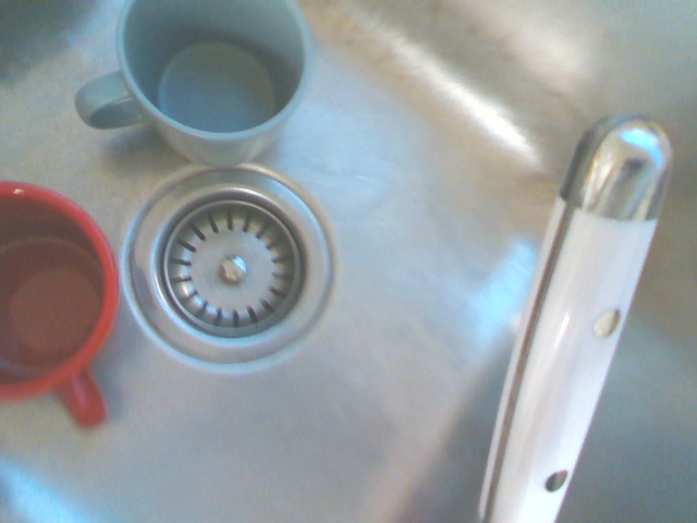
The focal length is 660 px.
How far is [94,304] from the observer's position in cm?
36.9

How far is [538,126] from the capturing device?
40.4cm

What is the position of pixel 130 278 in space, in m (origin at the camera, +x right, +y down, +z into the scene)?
(-0.125, 0.013, 0.377)

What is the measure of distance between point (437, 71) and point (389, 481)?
0.248 m

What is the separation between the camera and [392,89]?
0.413m

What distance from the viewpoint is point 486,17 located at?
0.376 m

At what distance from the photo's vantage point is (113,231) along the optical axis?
381mm

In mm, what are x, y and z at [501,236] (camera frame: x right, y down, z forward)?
(95, -12, 412)

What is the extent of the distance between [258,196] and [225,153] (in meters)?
0.051

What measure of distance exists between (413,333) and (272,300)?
0.285 ft

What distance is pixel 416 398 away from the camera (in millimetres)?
391

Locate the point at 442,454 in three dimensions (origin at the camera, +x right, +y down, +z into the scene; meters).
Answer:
(0.054, 0.116, 0.388)

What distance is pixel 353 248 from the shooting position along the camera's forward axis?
15.73 inches

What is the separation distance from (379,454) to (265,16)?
0.251 meters

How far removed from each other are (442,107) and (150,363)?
23.3 cm

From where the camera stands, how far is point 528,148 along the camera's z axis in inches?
16.33

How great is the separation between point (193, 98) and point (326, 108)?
80 mm

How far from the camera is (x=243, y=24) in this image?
1.196 ft
